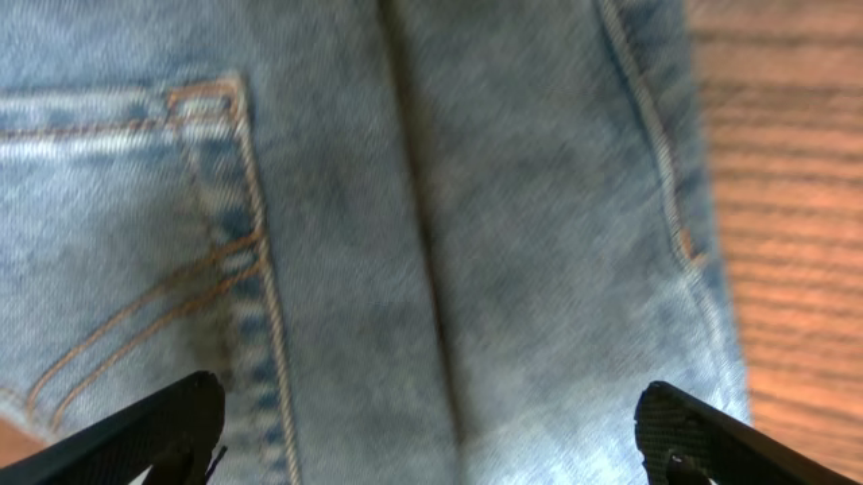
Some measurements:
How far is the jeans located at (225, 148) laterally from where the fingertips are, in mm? left: 41 millimetres
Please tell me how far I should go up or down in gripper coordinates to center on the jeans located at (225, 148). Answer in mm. up: 51 millimetres
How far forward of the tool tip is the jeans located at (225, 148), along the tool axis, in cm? 1.6 centimetres
